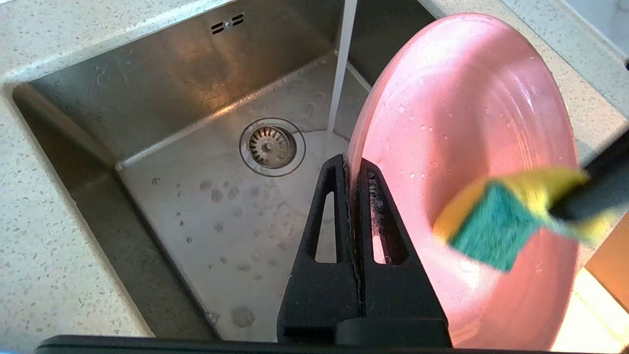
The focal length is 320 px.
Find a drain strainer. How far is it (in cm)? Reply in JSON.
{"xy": [271, 138], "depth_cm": 58.7}
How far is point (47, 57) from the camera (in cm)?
34.0
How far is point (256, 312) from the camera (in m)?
0.476
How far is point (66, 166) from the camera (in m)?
0.339
